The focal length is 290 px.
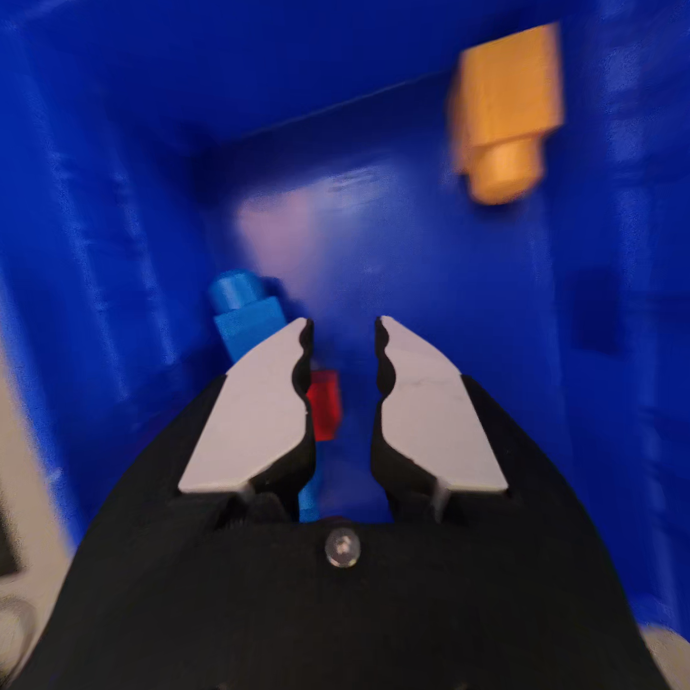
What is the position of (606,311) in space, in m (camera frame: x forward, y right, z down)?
(0.124, 0.112, -0.014)

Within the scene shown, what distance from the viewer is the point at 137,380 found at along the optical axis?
0.116m

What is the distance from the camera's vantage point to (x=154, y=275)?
5.22 inches

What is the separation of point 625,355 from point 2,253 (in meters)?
0.220

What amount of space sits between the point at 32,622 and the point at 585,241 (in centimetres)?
54.3

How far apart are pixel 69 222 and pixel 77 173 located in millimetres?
21

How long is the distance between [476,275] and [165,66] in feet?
0.557

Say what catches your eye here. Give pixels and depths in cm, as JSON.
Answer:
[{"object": "blue bin", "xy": [93, 187], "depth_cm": 11.2}, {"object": "red block", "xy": [324, 406], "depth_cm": 14.8}, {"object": "blue block", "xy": [246, 317], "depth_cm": 13.9}]

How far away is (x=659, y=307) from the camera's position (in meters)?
0.103

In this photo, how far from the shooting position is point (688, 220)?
3.54 inches

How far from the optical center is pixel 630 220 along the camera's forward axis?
0.349 ft

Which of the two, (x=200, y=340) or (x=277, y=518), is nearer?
(x=277, y=518)

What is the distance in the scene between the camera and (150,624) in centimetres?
4.1

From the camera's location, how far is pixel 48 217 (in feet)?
0.316

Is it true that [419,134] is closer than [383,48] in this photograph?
No

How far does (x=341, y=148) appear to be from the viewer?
16.0 cm

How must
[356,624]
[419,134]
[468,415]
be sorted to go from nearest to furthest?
[356,624], [468,415], [419,134]

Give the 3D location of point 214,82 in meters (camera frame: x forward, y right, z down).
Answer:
(0.129, -0.058, -0.117)
